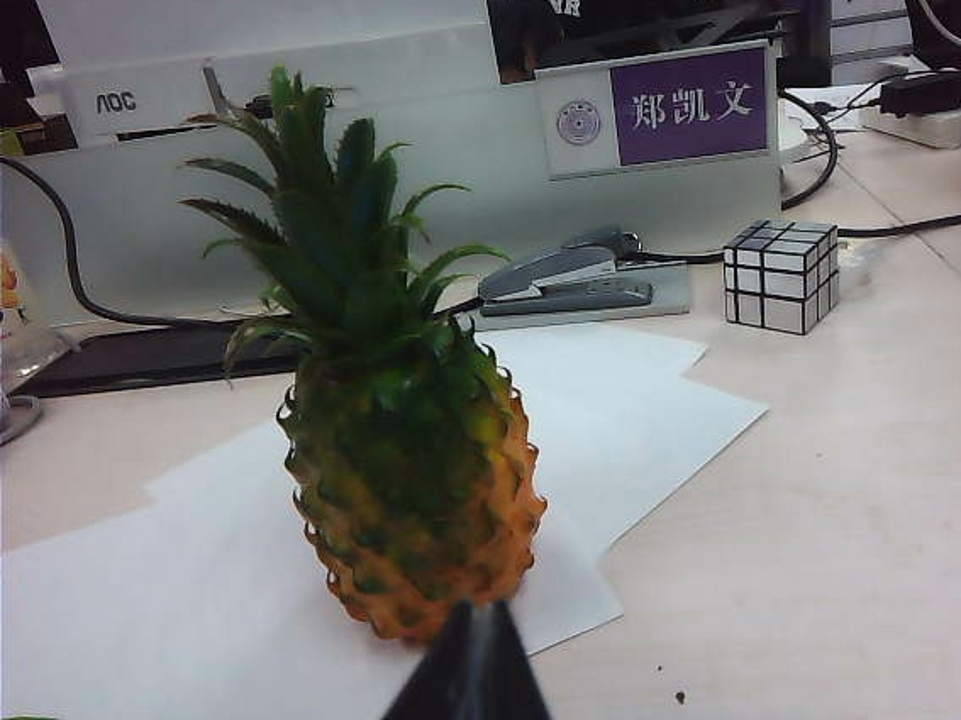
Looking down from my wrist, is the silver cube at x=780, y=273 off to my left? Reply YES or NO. NO
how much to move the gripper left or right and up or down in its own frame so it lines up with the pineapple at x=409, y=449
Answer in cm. You'd move 4.5 cm to the left and 10.3 cm down.
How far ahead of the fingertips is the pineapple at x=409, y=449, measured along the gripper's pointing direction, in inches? It's 5.7 in.
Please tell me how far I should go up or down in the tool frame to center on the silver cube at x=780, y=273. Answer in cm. You'd move 15.8 cm down.
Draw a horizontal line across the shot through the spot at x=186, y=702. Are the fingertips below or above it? The fingertips appear above the spot at x=186, y=702 in the shot.
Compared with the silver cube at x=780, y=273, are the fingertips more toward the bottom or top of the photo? The fingertips are closer to the bottom edge than the silver cube at x=780, y=273.
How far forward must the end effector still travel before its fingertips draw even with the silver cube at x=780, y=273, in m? 0.378 m from the fingertips.
